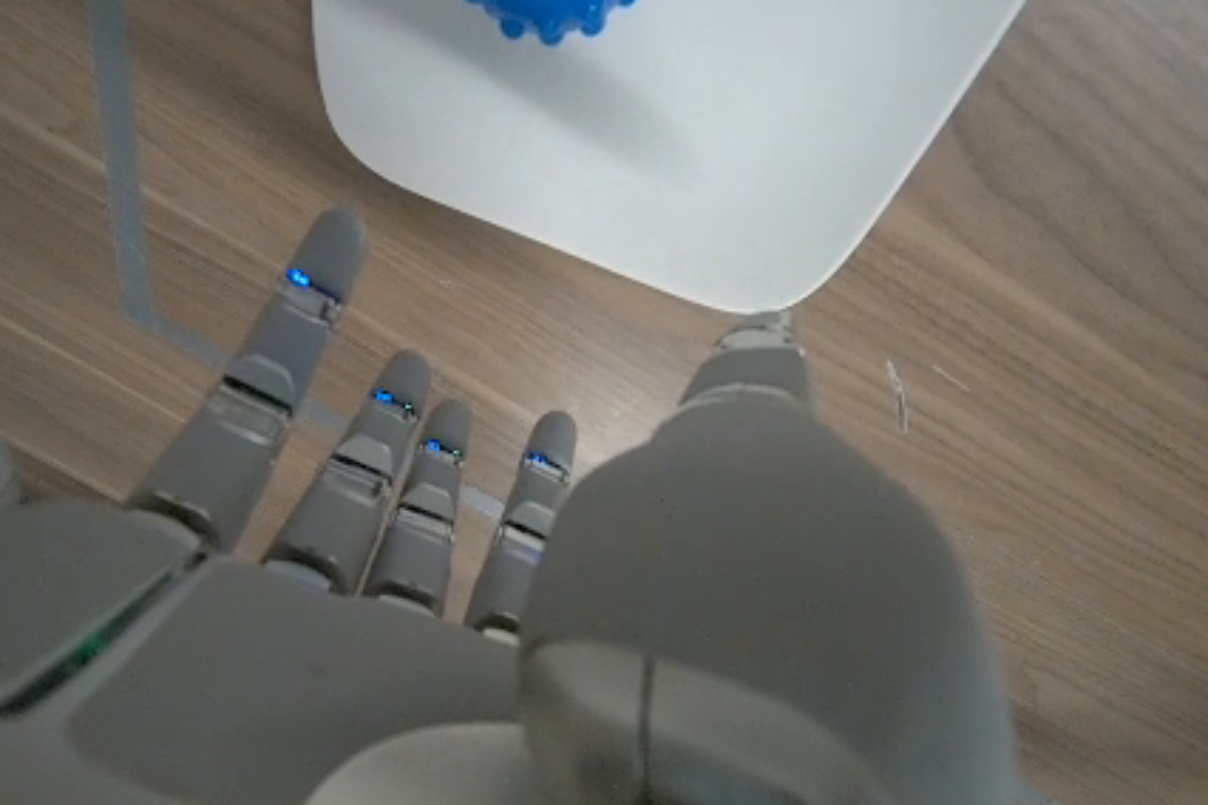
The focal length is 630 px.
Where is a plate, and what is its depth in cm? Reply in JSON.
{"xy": [758, 128], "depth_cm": 20.8}
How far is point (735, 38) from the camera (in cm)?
19.4
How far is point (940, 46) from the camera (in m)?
0.182
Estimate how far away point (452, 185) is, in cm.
24.7
